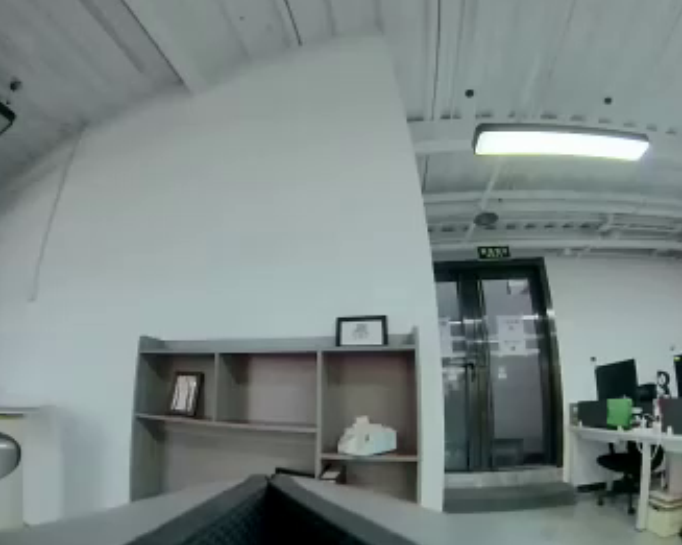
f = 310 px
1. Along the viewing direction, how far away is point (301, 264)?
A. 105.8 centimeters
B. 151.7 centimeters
A.
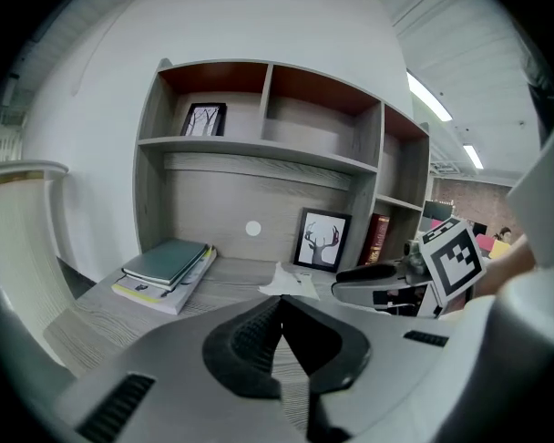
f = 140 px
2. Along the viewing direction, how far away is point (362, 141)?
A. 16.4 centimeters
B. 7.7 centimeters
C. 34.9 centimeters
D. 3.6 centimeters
C.
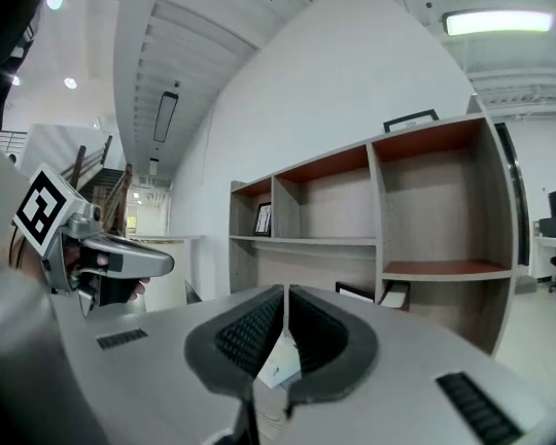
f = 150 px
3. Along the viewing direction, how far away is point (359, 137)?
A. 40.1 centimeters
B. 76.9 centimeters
A.
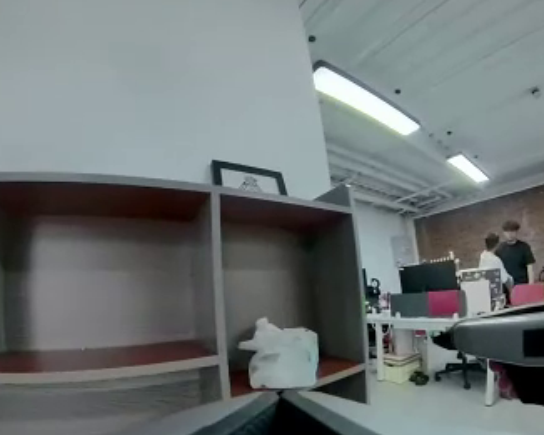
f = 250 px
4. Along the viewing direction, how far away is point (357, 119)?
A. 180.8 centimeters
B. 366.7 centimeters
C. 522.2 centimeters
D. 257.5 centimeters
D.
